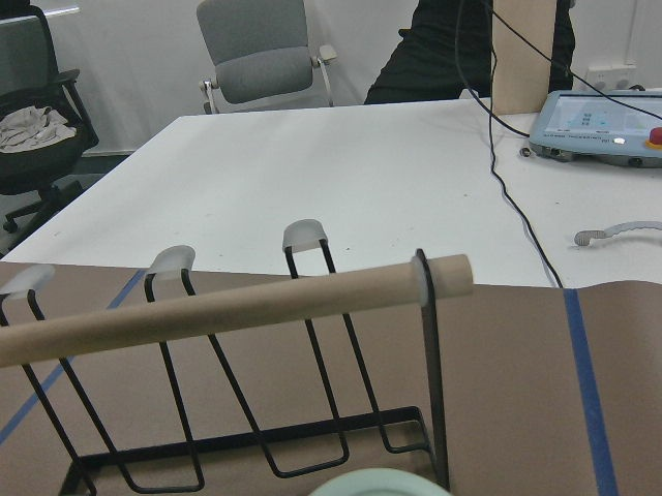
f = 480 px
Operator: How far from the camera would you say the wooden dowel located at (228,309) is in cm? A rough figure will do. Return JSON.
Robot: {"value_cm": 16}
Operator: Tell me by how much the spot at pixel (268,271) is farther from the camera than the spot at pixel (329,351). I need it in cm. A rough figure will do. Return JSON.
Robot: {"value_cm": 27}
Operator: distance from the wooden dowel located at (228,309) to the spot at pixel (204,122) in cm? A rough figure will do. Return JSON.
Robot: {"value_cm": 107}
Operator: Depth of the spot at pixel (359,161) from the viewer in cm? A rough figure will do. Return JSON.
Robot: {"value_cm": 85}
